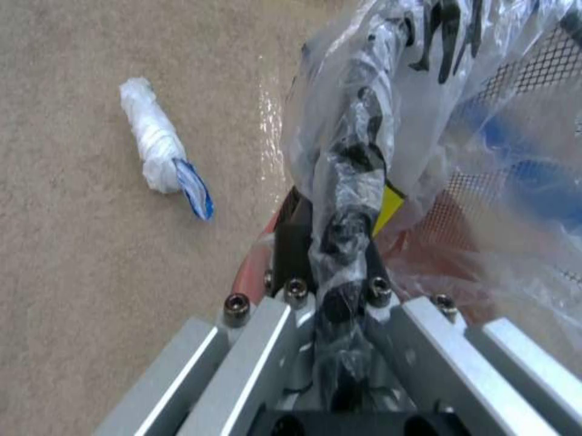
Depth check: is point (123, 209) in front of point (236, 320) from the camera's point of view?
no

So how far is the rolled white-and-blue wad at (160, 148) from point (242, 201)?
Straight line: 5.3 inches.

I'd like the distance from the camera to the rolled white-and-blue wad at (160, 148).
It's 16.0 inches away.

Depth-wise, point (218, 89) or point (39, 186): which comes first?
The closer one is point (39, 186).

